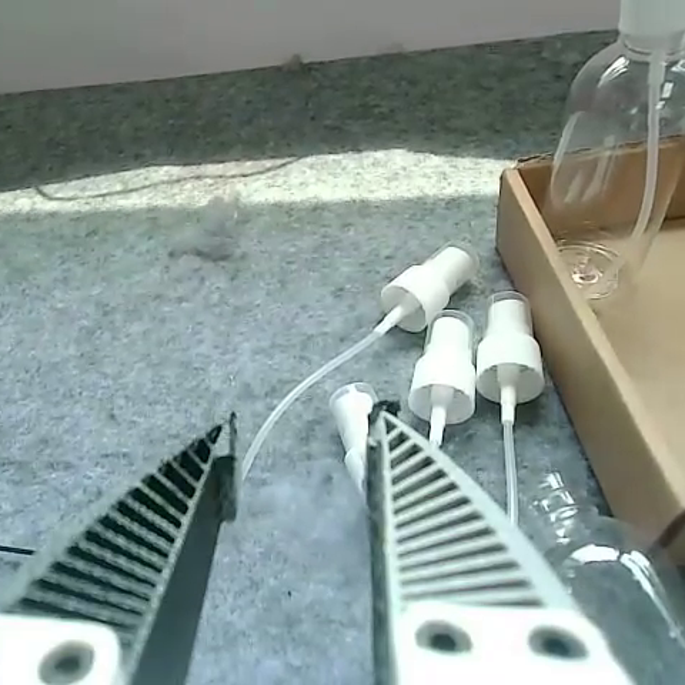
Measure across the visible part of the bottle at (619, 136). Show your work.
Real span ~ 4.1 cm
Edge pixels: (567, 114), (682, 164)
Span in pixels = sqrt((682 - 567)**2 + (164 - 114)**2) = 125 px
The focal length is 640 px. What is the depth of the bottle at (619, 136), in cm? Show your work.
Distance from the camera = focal length * real span / span in pixels = 640 * 4.1 / 125 = 21.0 cm
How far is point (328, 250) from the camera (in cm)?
30.4
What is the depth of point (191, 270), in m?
0.309
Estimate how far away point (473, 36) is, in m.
0.400
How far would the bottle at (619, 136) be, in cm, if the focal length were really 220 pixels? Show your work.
Distance from the camera = focal length * real span / span in pixels = 220 * 4.1 / 125 = 7.2 cm
